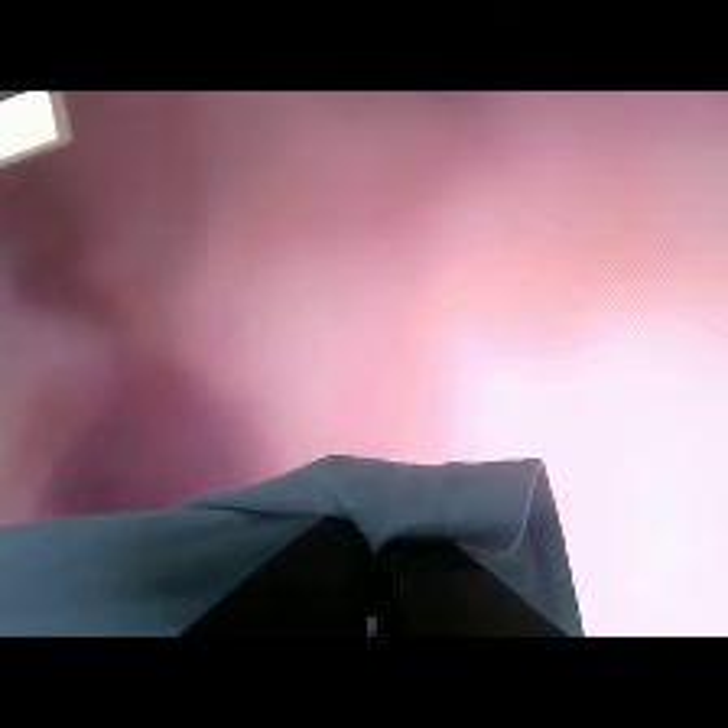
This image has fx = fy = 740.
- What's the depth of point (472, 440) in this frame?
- 28.1 centimeters
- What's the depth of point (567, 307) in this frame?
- 27.8 centimeters
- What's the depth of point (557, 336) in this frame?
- 27.7 centimeters
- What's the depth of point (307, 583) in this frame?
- 11.5 centimeters
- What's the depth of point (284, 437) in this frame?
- 30.5 centimeters
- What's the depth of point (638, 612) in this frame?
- 25.0 centimeters
